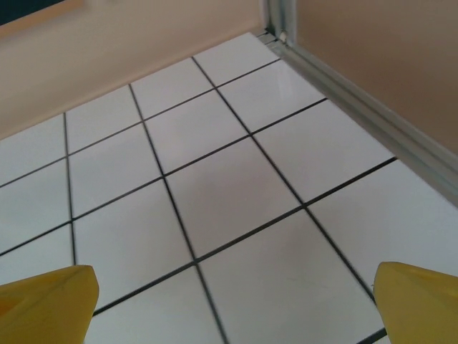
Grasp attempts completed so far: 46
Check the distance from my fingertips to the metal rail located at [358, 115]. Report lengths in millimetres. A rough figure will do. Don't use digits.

Two hundred fifty-three millimetres.

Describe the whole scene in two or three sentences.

White square tiles separated by dark lines cover most of the view, with no loose objects on them. A pale beige panel or wall runs along the back, and a greyish rail runs along the right side below another beige surface. Two yellow gripper fingers poke in at the lower left and lower right corners.

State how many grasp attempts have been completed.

46 grasp attempts

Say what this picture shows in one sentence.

A bare surface of white tiles with dark grout lines meets pale walls or panels, with yellow gripper fingers at the bottom corners.

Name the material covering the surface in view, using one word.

Tile

